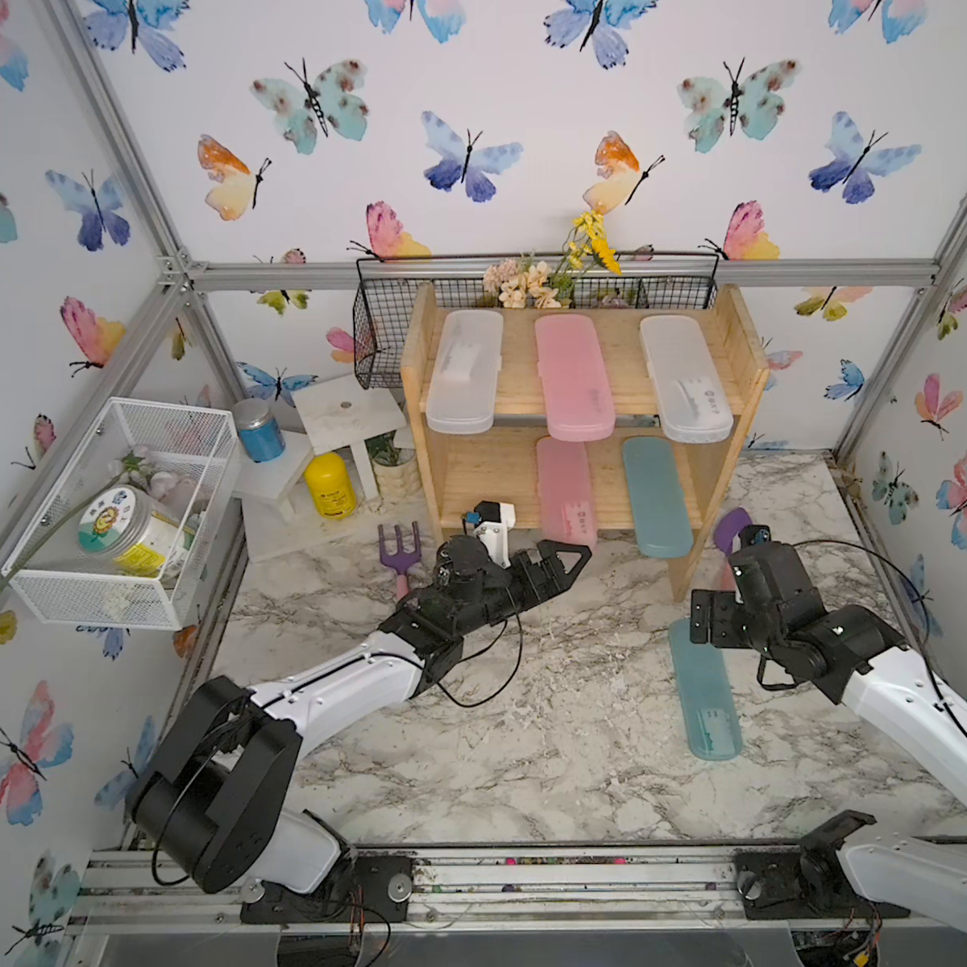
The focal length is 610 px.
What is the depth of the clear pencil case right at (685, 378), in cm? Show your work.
Endpoints: (652, 387), (718, 370)
Physical size ≈ 7.8 cm
Size in the image = sqrt((718 - 652)^2 + (387 - 370)^2) = 68 px
Depth = focal length * physical size / size in the image = 610 * 7.8 / 68 = 70.0 cm
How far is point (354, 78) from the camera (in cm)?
78.2
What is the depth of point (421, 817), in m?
0.814
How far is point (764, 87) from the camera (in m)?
0.790
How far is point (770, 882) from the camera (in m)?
0.750
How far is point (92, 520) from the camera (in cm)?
65.5
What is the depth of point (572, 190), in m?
0.896
